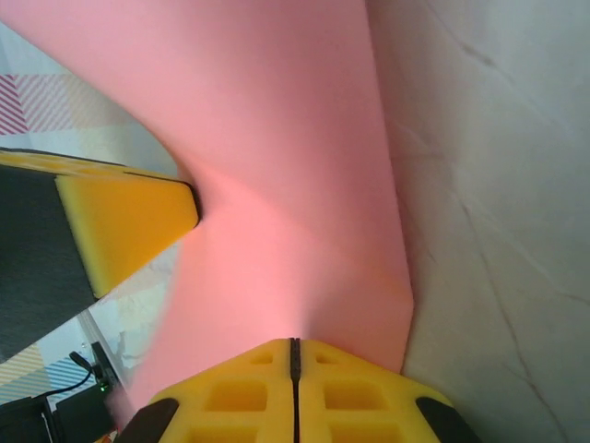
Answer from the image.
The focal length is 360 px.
The spot at (407, 303) lies at roughly 6.6cm from the camera.
The range from the camera to the spot at (258, 46) is 7.9cm.
Going straight from the spot at (193, 72) to the spot at (316, 71) covers 4.7cm.
Of the spot at (193, 72) and the spot at (398, 255), the one with the larger depth is the spot at (193, 72).
The camera sees the spot at (316, 71) at a depth of 6.8cm.
From the spot at (398, 255) to the spot at (254, 375) it is 3.6cm.
The distance between the lens and the spot at (213, 166) is 10.7cm.
From the look of it, the spot at (254, 375) is 7.1cm from the camera.
